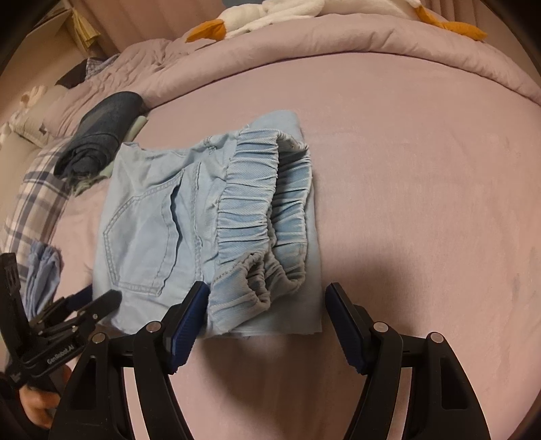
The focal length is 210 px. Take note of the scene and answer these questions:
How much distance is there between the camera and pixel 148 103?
352mm

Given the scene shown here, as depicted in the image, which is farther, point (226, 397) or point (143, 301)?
point (143, 301)

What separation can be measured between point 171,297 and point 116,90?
79.6 cm

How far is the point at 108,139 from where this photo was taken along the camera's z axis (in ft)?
0.898

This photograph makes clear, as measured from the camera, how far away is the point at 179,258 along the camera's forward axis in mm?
142

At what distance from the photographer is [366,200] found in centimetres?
12.9

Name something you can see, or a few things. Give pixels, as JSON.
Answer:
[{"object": "light blue garment", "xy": [43, 270]}, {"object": "rolled duvet", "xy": [371, 43]}]

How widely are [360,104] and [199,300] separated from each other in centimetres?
22.6

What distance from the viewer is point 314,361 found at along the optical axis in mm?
97

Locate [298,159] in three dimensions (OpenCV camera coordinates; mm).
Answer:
(20, -47, 132)

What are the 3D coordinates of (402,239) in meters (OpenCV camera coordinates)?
(0.083, 0.006, 0.110)

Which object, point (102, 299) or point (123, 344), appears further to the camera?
point (102, 299)

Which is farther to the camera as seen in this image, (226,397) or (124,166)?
(124,166)

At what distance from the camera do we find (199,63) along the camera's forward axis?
29.5 centimetres

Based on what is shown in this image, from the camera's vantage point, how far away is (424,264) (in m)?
0.098

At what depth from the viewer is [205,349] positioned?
0.388 feet

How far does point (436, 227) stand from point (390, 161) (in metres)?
0.062

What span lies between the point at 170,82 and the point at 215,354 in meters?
0.470
